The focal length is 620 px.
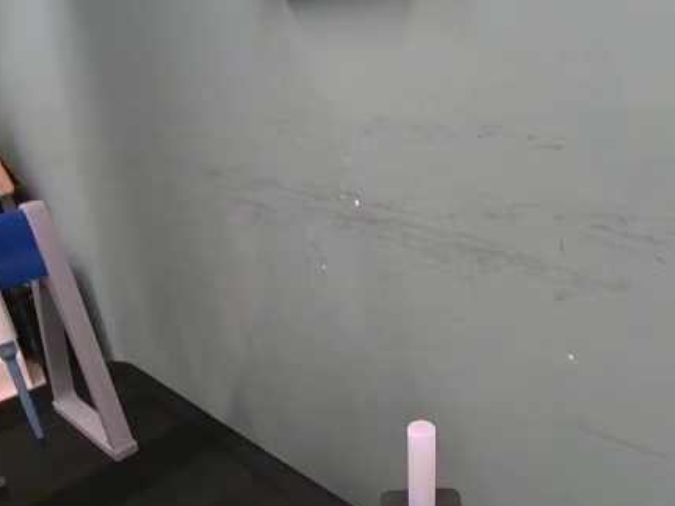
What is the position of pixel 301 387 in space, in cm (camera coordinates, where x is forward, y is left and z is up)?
(110.8, 6.3, -24.3)

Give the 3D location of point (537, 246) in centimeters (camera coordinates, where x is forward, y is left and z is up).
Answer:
(66.1, -21.9, 0.7)

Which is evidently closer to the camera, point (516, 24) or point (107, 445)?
point (516, 24)

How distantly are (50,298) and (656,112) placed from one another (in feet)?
2.127

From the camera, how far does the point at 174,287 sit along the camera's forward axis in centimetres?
136.2

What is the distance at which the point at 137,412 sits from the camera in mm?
767

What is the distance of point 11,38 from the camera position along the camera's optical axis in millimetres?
1602

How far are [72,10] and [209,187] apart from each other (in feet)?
1.690

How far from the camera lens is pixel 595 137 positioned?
22.80 inches

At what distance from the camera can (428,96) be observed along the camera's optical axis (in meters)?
0.712

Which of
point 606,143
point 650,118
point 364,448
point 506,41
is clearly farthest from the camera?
point 364,448

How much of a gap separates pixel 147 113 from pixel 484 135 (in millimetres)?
760

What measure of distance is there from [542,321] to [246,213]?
559 millimetres

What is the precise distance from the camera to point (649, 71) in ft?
1.729

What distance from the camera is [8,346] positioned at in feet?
1.946

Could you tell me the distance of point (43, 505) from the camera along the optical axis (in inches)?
24.41

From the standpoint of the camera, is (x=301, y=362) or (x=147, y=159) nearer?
(x=301, y=362)

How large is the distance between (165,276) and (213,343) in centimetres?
19.2

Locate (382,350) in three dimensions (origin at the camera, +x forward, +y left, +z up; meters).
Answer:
(0.909, -0.068, -0.145)

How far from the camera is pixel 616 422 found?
2.132 feet

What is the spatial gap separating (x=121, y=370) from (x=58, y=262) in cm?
27.7

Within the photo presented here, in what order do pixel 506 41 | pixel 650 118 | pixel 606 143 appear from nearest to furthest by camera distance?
1. pixel 650 118
2. pixel 606 143
3. pixel 506 41

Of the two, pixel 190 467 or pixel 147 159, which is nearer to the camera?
pixel 190 467
